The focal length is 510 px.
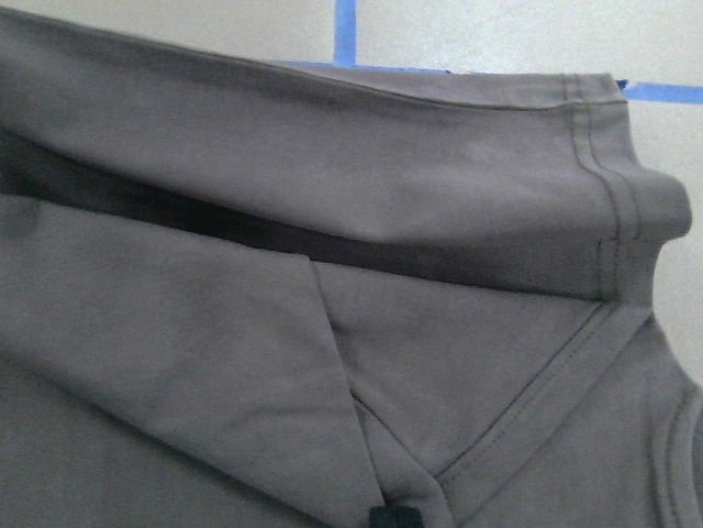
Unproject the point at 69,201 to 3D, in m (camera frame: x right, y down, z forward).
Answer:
(-0.105, -0.023, 0.189)

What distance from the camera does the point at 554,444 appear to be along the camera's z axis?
0.172 meters

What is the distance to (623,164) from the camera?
0.185 m

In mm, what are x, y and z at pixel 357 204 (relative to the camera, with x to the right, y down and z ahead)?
(2, -21, 184)

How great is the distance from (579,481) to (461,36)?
0.197 meters

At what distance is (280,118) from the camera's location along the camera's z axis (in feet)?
0.636

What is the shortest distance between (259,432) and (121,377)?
47 mm

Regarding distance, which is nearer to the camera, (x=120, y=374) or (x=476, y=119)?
(x=120, y=374)

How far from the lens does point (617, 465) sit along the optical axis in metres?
0.173

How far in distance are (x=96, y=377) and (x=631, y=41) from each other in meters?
0.275

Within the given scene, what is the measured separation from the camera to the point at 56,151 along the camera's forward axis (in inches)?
7.02

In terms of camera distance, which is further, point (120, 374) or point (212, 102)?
point (212, 102)

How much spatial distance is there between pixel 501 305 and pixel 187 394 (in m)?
0.110

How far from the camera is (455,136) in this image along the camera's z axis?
0.659 ft

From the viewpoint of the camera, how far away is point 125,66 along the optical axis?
0.184 meters

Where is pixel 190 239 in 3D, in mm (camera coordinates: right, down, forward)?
(-57, -8, 180)

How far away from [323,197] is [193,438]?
0.092 metres

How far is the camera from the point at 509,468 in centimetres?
16.4

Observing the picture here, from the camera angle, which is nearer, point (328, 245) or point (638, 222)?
point (638, 222)

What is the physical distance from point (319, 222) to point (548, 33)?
15.8 centimetres

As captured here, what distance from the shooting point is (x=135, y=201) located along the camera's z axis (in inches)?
7.51
